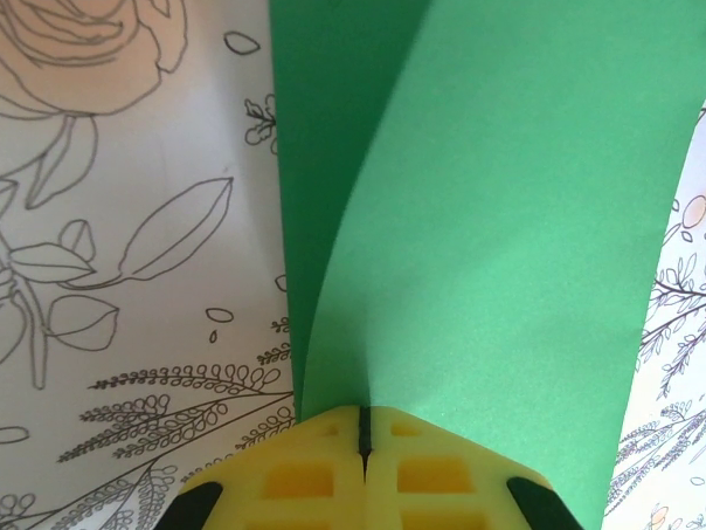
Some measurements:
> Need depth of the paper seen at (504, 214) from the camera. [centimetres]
Maybe 8.9 cm.
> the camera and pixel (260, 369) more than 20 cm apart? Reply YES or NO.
NO
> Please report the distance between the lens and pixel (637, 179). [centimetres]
Maybe 10.1 cm.
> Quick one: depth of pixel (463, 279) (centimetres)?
Depth: 9.0 cm.
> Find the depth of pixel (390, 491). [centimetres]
It's about 6.1 cm away.
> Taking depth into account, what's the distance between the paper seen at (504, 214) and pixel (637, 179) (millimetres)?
~38 mm
